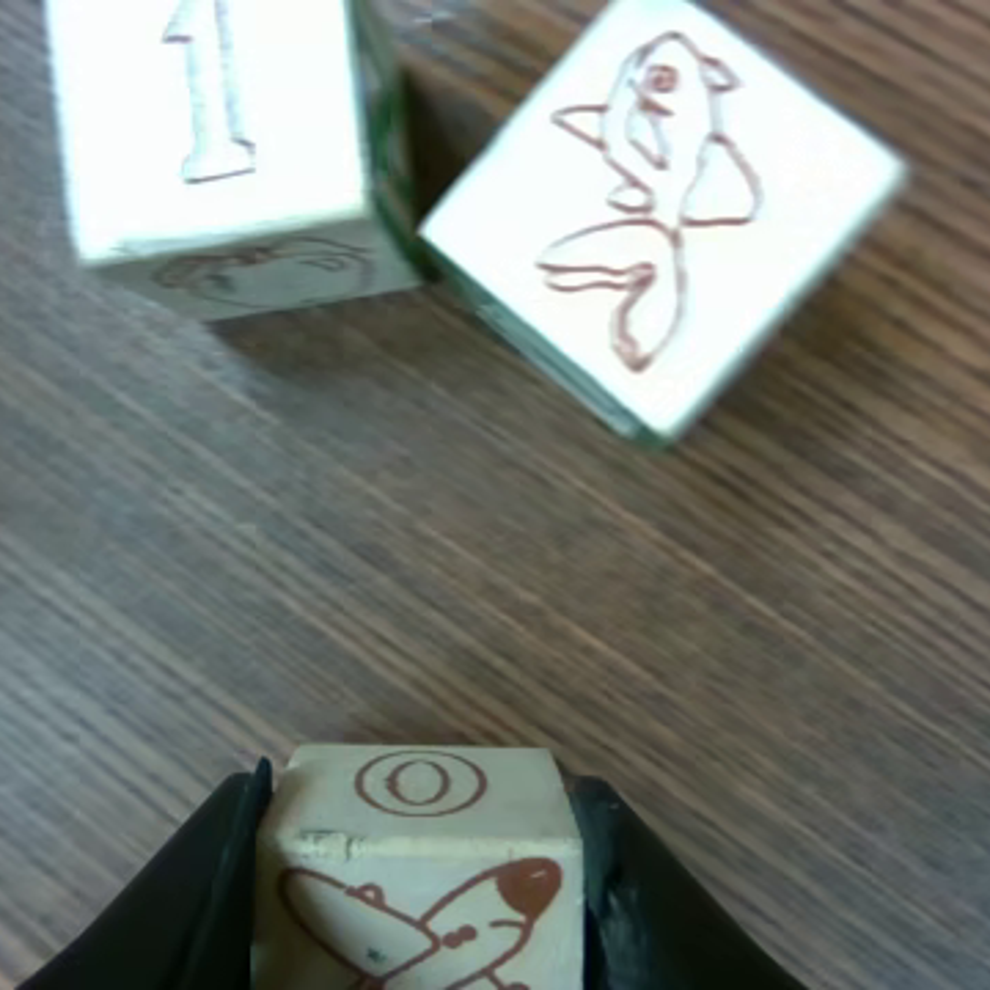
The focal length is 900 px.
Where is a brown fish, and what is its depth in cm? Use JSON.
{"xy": [655, 204], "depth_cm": 7.7}
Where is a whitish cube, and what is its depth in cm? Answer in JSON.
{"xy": [419, 823], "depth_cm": 8.1}
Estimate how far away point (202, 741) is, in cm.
11.7
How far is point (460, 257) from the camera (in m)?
0.080
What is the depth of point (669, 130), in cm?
7.7
